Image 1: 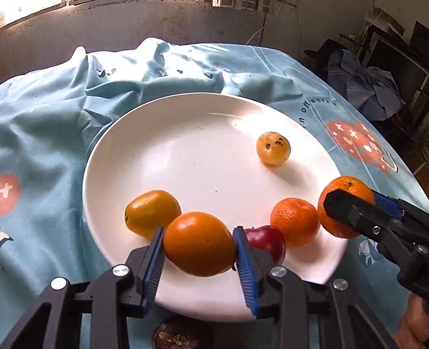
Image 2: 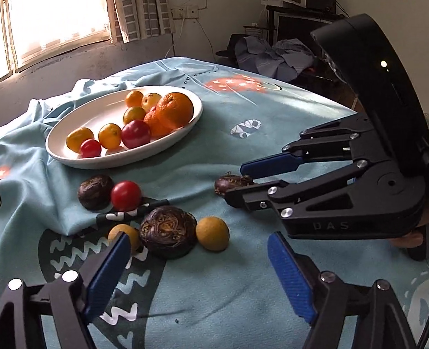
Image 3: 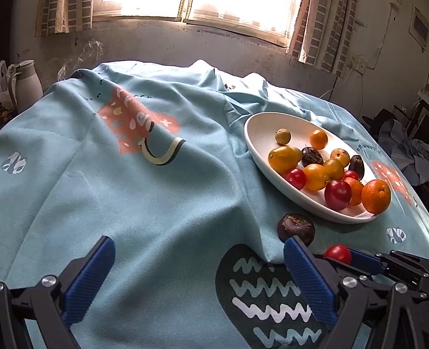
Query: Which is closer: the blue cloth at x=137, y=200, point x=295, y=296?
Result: Point x=295, y=296
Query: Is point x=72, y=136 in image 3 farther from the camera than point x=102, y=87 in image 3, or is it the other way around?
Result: Point x=102, y=87 in image 3
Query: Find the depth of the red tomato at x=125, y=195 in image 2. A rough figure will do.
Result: 0.18 m
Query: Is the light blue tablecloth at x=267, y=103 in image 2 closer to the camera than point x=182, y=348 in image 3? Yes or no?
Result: No
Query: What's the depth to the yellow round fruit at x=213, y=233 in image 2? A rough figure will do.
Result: 0.16 m
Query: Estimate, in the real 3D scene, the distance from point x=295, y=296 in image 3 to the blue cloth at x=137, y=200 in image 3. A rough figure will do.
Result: 0.18 m
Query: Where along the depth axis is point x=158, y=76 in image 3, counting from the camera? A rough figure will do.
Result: 0.48 m
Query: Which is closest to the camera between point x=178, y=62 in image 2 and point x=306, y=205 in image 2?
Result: Point x=306, y=205 in image 2
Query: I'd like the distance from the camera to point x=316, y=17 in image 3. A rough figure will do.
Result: 0.65 m
